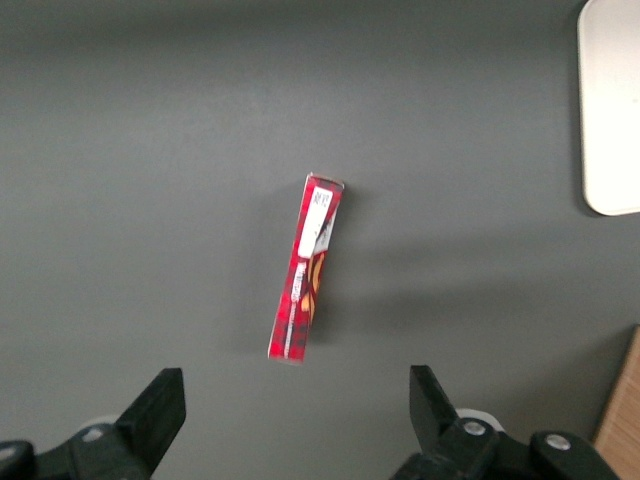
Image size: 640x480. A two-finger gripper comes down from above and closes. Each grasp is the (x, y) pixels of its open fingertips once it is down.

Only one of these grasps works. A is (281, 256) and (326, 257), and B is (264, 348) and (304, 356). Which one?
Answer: A

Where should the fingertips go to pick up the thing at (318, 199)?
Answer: [[280, 266], [323, 275]]

